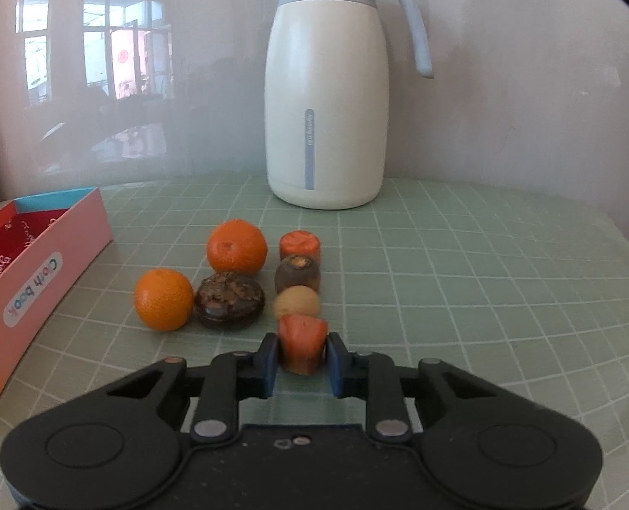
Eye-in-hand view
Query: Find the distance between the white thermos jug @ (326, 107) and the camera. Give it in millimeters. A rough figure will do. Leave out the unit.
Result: 248
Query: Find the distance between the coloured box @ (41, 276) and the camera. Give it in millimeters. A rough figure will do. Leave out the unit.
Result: 161
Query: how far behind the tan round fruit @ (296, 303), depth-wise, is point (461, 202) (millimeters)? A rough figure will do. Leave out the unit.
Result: 170
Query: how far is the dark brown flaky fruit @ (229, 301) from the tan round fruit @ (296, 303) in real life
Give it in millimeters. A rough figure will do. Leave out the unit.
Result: 39
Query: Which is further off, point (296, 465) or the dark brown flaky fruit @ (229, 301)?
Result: dark brown flaky fruit @ (229, 301)
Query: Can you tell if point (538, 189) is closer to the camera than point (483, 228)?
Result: no
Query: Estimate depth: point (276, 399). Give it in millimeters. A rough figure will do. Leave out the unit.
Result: 139
